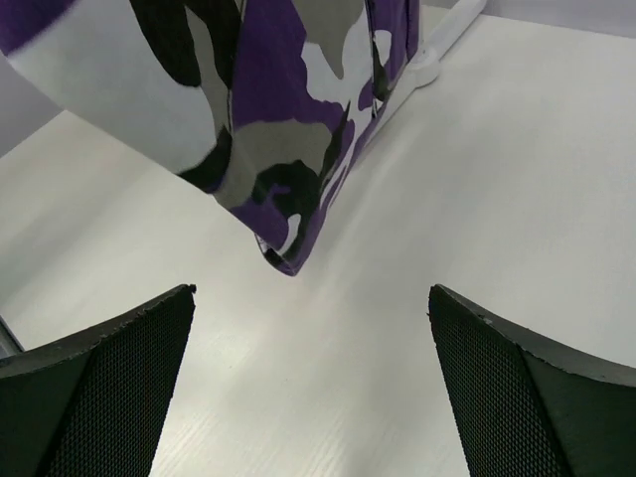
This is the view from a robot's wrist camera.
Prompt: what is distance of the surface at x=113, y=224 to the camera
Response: Around 477 mm.

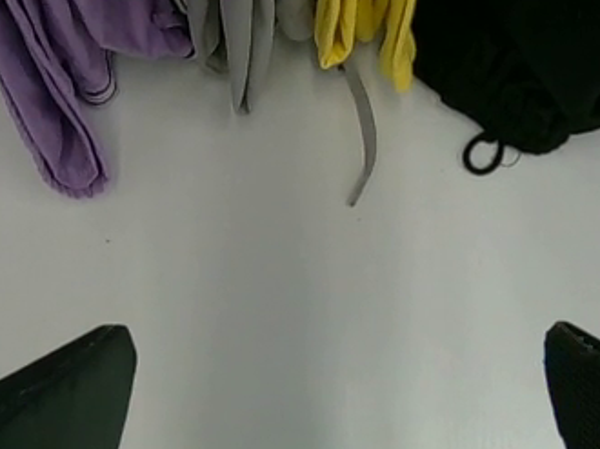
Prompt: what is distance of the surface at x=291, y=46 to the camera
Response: Around 520 mm.

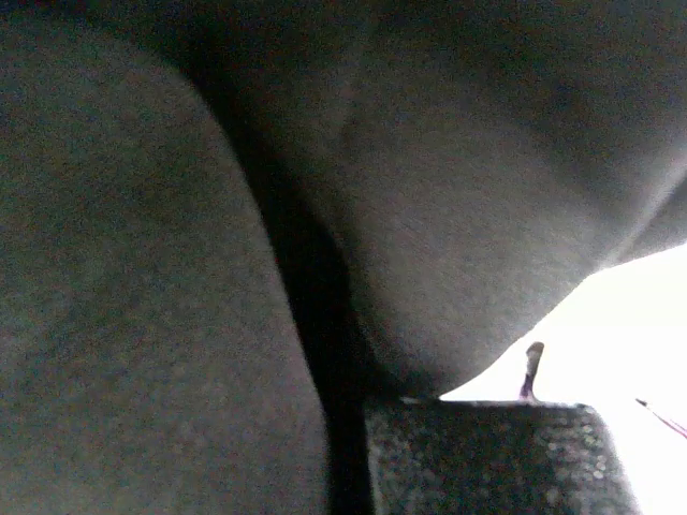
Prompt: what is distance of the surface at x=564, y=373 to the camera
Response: Around 265 mm.

